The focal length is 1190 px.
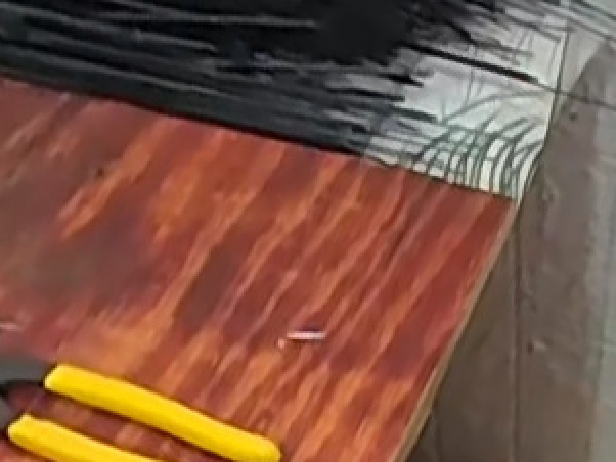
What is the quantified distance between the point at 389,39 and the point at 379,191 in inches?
5.11

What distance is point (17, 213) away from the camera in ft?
2.087

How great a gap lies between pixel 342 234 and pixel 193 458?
145mm

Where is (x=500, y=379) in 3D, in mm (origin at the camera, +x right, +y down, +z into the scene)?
(181, 141, 1112)

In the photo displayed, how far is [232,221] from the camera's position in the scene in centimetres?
61.2

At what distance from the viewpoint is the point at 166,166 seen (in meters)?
0.657

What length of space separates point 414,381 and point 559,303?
1.656 feet

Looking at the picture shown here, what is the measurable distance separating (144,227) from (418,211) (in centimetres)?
13.8

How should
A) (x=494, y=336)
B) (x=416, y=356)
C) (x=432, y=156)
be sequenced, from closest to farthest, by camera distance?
(x=416, y=356), (x=432, y=156), (x=494, y=336)

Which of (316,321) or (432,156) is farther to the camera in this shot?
(432,156)

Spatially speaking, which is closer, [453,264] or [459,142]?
[453,264]

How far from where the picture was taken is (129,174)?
2.152 feet

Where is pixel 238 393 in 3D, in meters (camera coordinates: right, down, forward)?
(-0.030, 0.072, 0.535)

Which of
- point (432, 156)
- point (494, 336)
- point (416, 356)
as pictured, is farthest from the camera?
point (494, 336)

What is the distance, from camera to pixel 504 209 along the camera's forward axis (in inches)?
23.74

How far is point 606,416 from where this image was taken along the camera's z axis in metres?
1.089

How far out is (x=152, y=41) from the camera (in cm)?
73.9

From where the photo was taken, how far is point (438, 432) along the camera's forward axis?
1202 mm

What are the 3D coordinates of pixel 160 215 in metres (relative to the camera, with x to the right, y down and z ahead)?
(-0.074, -0.008, 0.624)

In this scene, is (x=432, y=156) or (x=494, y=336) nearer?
(x=432, y=156)

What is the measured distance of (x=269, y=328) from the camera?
561 millimetres

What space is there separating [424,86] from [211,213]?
0.510 ft

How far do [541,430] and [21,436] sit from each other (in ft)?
2.373
